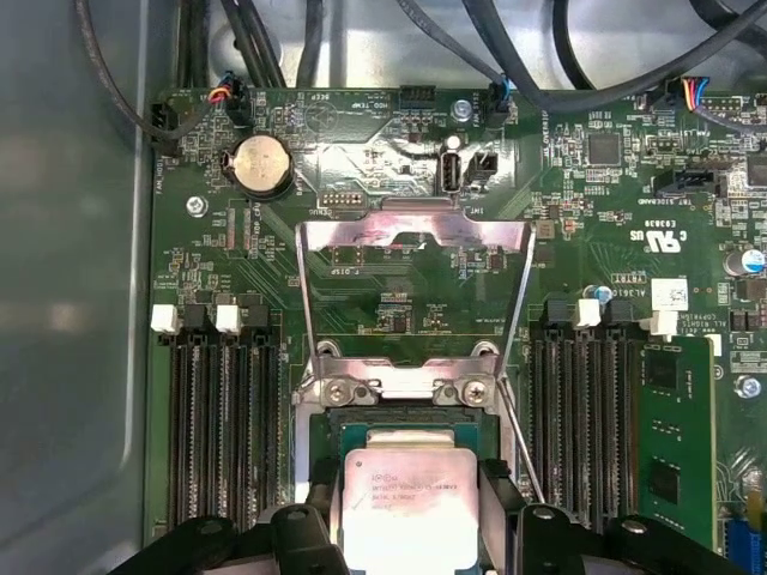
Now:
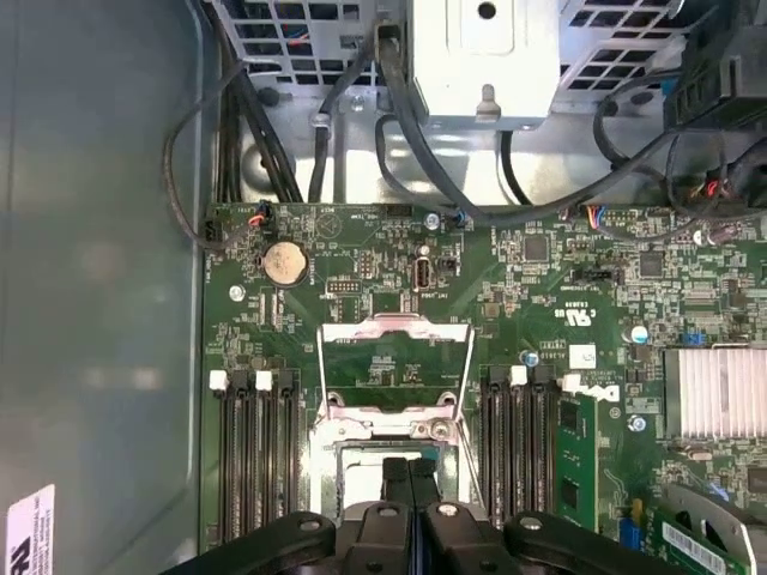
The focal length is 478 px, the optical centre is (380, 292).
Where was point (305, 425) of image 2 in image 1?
[287, 388]
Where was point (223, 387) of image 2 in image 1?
[171, 329]
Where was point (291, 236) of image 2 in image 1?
[271, 131]
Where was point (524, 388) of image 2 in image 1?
[594, 333]
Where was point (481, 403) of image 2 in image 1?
[531, 356]
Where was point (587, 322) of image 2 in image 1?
[676, 248]
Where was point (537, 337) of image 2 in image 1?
[607, 267]
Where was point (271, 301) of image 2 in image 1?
[243, 218]
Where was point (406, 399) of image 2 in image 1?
[428, 351]
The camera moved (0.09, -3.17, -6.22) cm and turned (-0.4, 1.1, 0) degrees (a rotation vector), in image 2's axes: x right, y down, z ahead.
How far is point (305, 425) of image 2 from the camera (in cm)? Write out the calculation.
Same point in image 1: (287, 388)
Lens distortion: small
Without the rotation = (287, 388) rotated by (0.4, -1.1, 0) degrees = (278, 385)
Shift in y = 385 - 425 = -40 px
Pixels from centre = 385 - 292 = 93 px
Depth = (focal length * move down - pixels from centre * move ahead) / shift = (478 * (-3.17) - 93 * (-6.22)) / (-40) = (-1515.26 - (-578.46)) / (-40) = -936.8 / (-40) = 23.4 cm
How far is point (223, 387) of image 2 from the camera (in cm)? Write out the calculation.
Same point in image 1: (171, 329)
Lens distortion: small
Without the rotation = (171, 329) rotated by (0.4, -1.1, 0) degrees = (160, 326)
Shift in x = 160 - 223 = -63 px
Pixels from centre = 160 - 380 = -220 px
Depth = (focal length * move right - pixels from centre * move ahead) / shift = (478 * 0.09 - (-220) * (-6.22)) / (-63) = (43.02 - 1368.4) / (-63) = -1325.38 / (-63) = 21.0 cm
